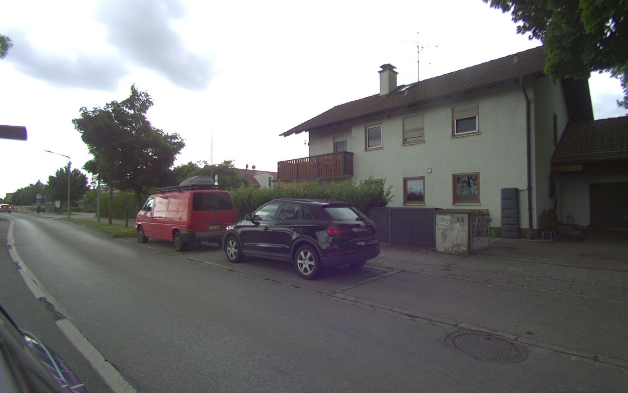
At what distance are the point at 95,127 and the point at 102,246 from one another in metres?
5.39

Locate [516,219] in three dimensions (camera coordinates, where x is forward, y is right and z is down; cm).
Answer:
(1169, 743, 83)

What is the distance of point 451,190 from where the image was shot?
13.7 metres

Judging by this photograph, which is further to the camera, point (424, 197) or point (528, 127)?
point (424, 197)

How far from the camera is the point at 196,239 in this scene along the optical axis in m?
9.83

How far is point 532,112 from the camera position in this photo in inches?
463

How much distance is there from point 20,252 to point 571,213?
22.1 metres

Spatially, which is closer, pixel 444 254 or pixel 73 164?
pixel 444 254

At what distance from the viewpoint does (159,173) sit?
1559 centimetres

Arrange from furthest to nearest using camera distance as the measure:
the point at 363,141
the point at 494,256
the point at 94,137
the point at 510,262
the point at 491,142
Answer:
the point at 363,141 > the point at 94,137 > the point at 491,142 > the point at 494,256 > the point at 510,262

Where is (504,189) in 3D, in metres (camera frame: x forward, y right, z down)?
(12.34, 7.38, -0.23)

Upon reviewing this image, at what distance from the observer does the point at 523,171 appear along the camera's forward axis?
1192cm

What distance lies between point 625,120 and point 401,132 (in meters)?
10.9

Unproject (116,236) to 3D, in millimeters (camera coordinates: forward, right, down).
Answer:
(14894, -8770, 1821)

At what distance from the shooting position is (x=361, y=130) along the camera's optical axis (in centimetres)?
1709

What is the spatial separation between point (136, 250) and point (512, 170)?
1377 cm

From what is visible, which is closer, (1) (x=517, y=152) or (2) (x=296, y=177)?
(1) (x=517, y=152)

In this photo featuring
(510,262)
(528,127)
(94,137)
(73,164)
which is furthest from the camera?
(73,164)

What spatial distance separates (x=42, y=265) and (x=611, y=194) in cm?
2125

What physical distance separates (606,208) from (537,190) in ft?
20.2

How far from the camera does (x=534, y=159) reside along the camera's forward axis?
11677mm

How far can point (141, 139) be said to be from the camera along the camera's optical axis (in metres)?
14.9

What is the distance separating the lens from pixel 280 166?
20483 millimetres
